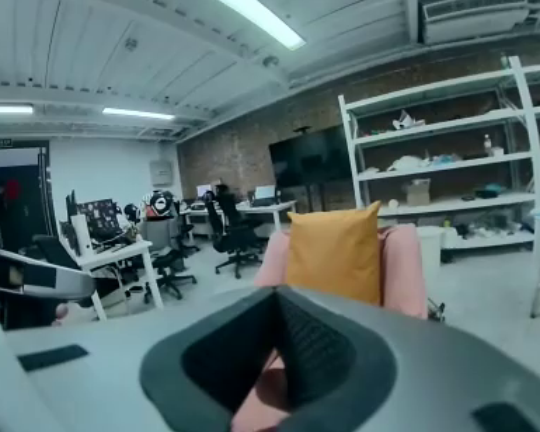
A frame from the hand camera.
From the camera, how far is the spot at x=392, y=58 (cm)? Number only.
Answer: 206.4
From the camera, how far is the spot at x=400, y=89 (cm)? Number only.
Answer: 219.7
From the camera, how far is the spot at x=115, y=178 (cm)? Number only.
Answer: 425.6
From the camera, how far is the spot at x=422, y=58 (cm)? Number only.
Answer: 190.1
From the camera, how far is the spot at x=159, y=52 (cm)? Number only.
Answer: 192.3
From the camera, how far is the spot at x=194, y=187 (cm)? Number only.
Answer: 509.0
